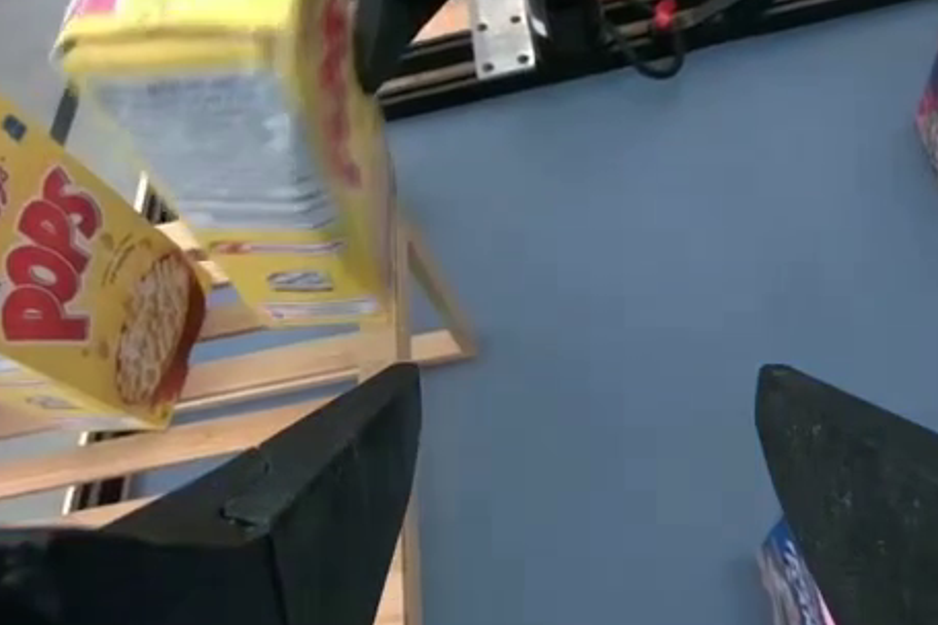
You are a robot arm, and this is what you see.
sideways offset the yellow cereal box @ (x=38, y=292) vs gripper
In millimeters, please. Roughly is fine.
left: 168
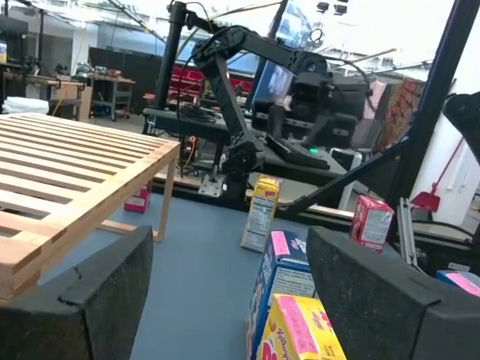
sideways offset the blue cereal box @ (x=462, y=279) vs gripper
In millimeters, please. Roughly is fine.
right: 242
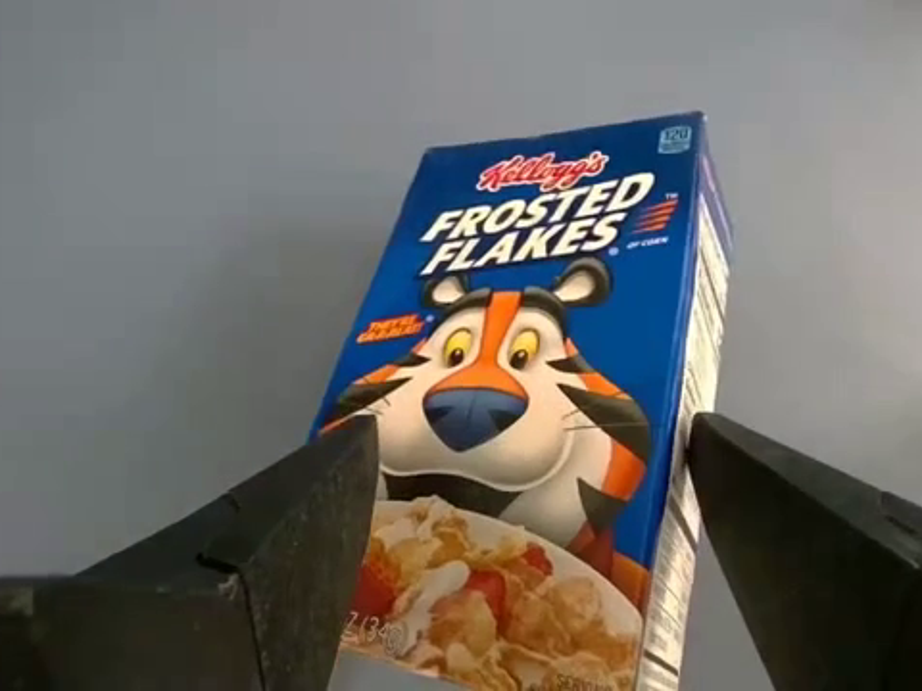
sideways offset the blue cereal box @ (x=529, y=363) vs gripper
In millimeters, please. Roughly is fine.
left: 3
